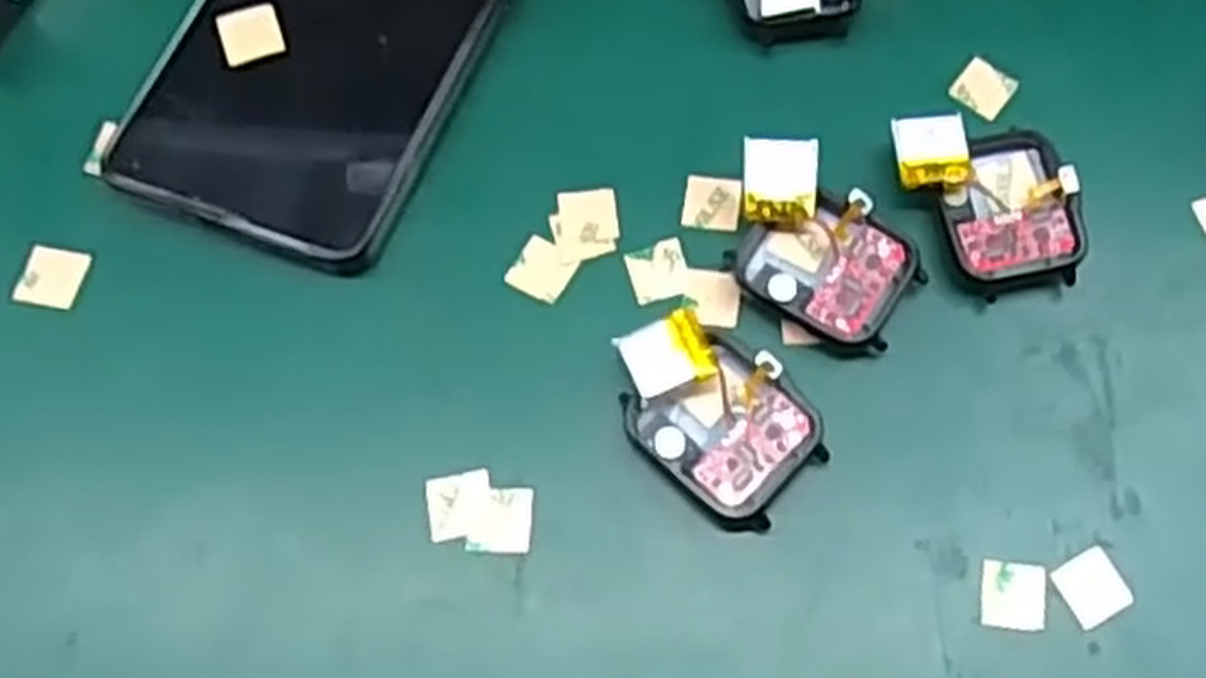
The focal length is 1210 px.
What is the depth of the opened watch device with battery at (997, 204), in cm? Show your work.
Edge pixels: (976, 138), (1067, 286)
Physical span ~ 4.8 cm
Span in pixels = sqrt((1067 - 976)**2 + (286 - 138)**2) = 174 px
Depth = focal length * physical span / span in pixels = 1210 * 4.8 / 174 = 33.4 cm
